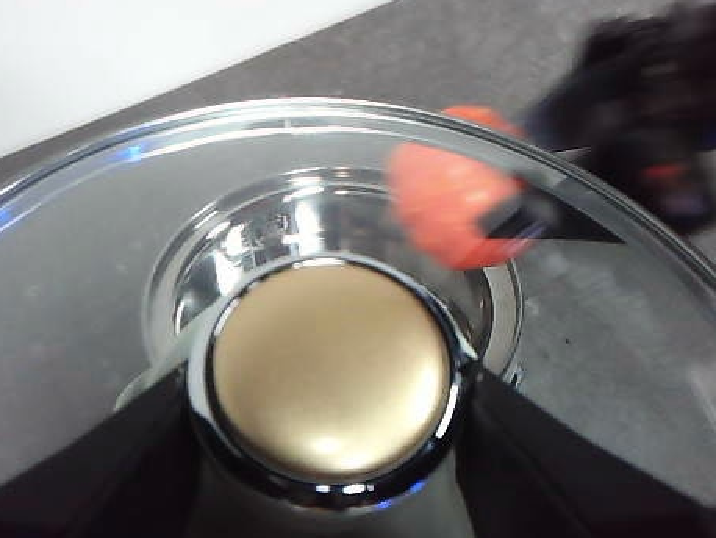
Find the distance between the spot at pixel (702, 369) and the pumpkin at pixel (449, 204). 0.082 m
between the pumpkin at pixel (449, 204) and the spot at pixel (361, 373) which is further from camera the pumpkin at pixel (449, 204)
Relative to the camera, is the spot at pixel (510, 427) farther off than the spot at pixel (541, 11)? no
